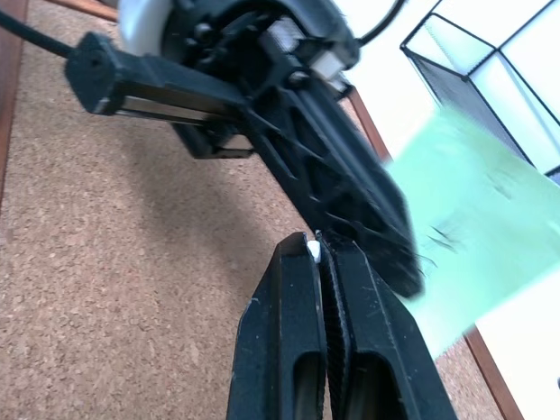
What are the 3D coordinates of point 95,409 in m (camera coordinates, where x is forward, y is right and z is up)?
(0.116, -0.062, -0.067)

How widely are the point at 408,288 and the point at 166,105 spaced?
0.271 feet

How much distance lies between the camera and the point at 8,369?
0.363ft

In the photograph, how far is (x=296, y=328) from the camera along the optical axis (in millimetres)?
62

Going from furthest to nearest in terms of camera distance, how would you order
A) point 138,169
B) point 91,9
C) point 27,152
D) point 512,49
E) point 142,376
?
1. point 512,49
2. point 91,9
3. point 138,169
4. point 27,152
5. point 142,376

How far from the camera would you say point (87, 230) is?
0.483 ft

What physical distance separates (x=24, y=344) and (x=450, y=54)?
61.6 cm

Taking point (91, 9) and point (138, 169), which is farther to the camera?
point (91, 9)

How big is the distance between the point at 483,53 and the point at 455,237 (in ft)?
1.741

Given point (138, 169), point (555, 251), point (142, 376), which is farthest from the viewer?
point (138, 169)

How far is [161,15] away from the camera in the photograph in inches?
4.00

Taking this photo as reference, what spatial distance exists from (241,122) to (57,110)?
117mm

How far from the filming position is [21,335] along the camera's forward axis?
0.117 meters

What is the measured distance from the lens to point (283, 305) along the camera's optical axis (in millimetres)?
66

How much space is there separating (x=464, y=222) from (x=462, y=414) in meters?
0.150

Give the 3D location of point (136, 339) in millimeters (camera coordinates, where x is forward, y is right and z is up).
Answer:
(134, -55, -50)

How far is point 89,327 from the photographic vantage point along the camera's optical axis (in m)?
0.128

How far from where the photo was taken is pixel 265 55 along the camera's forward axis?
0.335 feet

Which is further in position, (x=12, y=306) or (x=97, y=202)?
(x=97, y=202)

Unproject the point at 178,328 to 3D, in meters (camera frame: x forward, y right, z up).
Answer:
(0.145, -0.042, -0.049)

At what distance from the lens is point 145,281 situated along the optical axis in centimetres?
14.8

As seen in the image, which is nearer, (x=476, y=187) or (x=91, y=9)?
(x=476, y=187)

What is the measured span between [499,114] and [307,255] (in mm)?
545
